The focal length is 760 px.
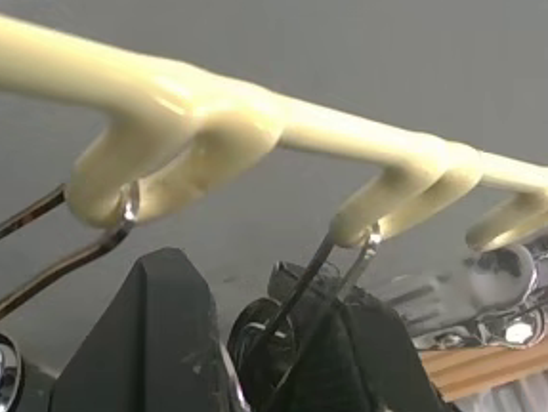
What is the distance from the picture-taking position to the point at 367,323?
79 mm

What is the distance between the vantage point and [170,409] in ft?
0.210

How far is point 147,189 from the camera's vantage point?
77mm

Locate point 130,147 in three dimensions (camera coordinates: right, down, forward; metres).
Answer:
(-0.014, -0.005, 0.070)

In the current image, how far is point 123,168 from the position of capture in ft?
0.238

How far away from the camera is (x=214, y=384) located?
68 millimetres

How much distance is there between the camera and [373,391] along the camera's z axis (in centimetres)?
7.1

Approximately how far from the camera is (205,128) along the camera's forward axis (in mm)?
71

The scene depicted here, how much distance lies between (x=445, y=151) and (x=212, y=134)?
0.031 metres

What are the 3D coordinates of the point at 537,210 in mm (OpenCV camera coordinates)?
(40, 1, 123)

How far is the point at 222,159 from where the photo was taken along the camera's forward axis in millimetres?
75

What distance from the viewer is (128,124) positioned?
6.7 cm

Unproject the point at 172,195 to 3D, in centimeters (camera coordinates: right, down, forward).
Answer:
(-1.1, -0.1, 7.8)
